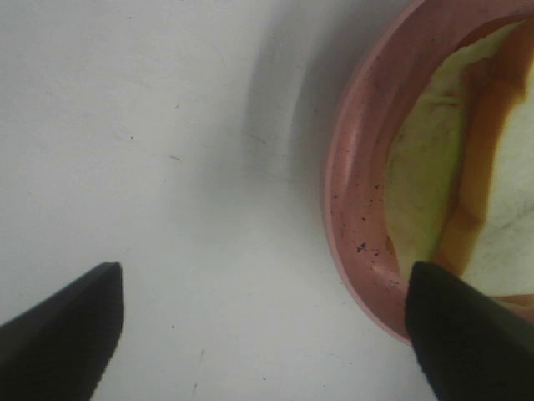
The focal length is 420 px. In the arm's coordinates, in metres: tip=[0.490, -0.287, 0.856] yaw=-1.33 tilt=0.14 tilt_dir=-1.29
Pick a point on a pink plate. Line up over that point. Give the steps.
Pink plate: at (382, 91)
Where the gripper would land: (234, 173)
Gap right in the picture ≈ 0.074 m
Gap up in the picture ≈ 0.043 m
Picture right, in the arm's axes = (cos(yaw), sin(yaw)) = (cos(-1.33), sin(-1.33)) = (0.238, -0.971)
Picture up, in the arm's axes = (-sin(yaw), cos(yaw)) = (0.971, 0.238)
Move = gap right * picture right + gap up * picture up = 0.074 * (0.238, -0.971) + 0.043 * (0.971, 0.238) = (0.059, -0.062) m
Target = tip + move = (0.490, -0.287) + (0.059, -0.062) = (0.549, -0.349) m
Distance to move = sqrt(0.059^2 + (-0.062)^2) = 0.086 m
Lined up already (within 0.02 m)? 0.086 >= 0.02, so no
